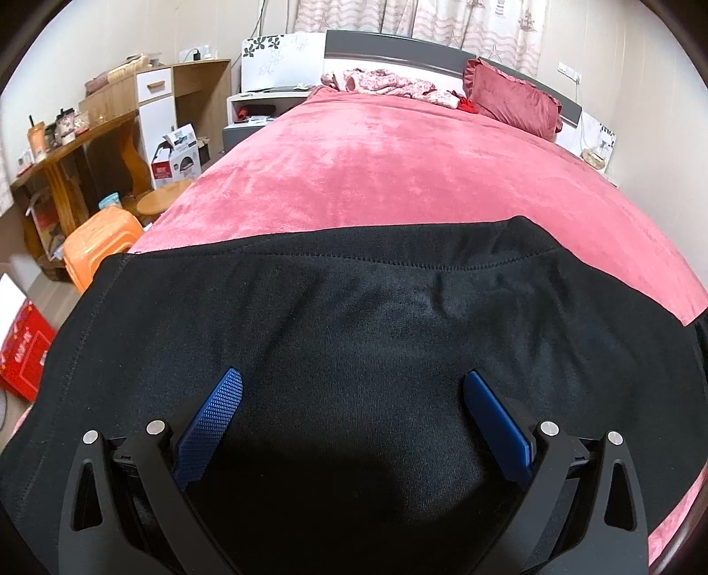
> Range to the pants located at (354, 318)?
Depth: 12.5 centimeters.
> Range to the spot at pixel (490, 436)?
Depth: 7.8 centimeters.
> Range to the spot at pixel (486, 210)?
Depth: 24.1 centimeters.
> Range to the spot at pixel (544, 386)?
Depth: 10.5 centimeters.
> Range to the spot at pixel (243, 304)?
Depth: 12.5 centimeters.
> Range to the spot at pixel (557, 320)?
Depth: 13.3 centimeters.
